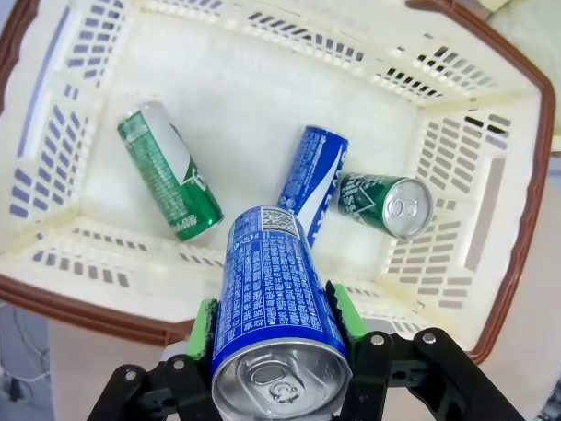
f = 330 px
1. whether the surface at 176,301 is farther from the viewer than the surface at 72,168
No
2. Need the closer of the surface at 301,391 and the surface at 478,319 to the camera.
The surface at 301,391
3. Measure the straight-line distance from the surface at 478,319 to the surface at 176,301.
9.1 in
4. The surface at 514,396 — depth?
22.6 in
